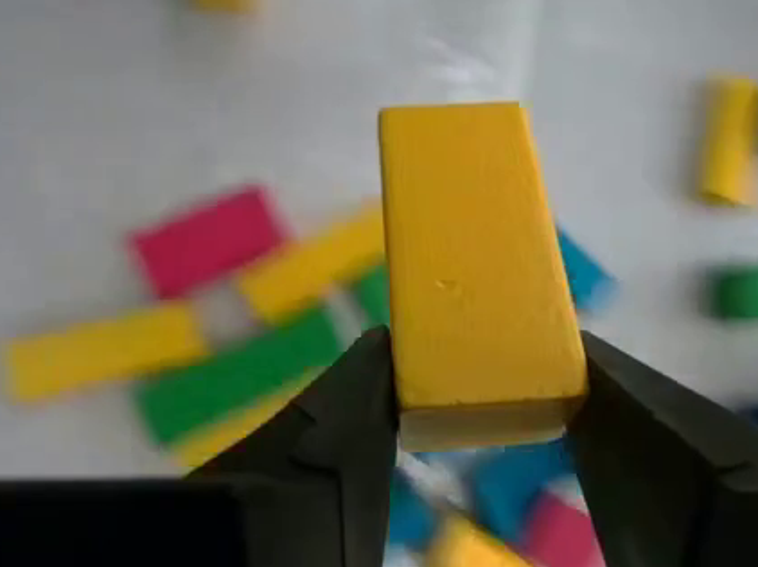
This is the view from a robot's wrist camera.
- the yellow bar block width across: 0.029 m
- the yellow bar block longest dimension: 0.063 m
